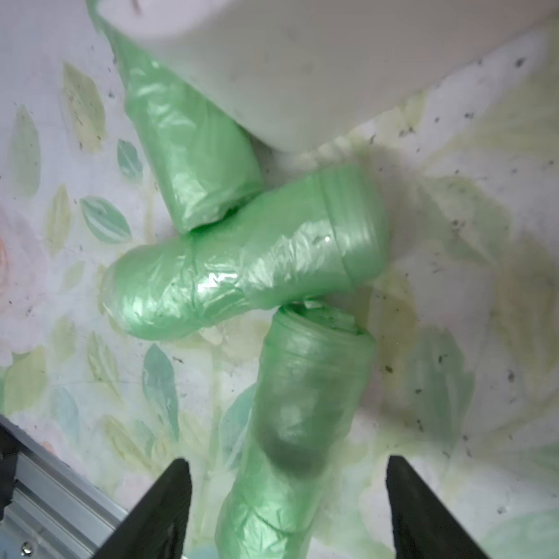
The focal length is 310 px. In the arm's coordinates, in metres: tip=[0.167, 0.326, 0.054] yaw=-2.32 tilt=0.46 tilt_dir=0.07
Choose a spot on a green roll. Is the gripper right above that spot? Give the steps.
Green roll: at (303, 245)
Where the gripper would land: (303, 443)
Error right in the picture: about -0.001 m
Error up in the picture: about 0.062 m
Picture right, in the arm's axes = (cos(yaw), sin(yaw)) = (cos(-2.32), sin(-2.32)) = (-0.681, -0.732)
Picture up, in the arm's axes = (-sin(yaw), cos(yaw)) = (0.732, -0.681)
Move = error right * picture right + error up * picture up = -0.001 * (-0.681, -0.732) + 0.062 * (0.732, -0.681) = (0.046, -0.041) m
New position = tip + move = (0.167, 0.326) + (0.046, -0.041) = (0.213, 0.285) m
Length of the move = sqrt(0.046^2 + (-0.041)^2) = 0.062 m
Lined up (within 0.02 m)? 0.062 >= 0.02, so no
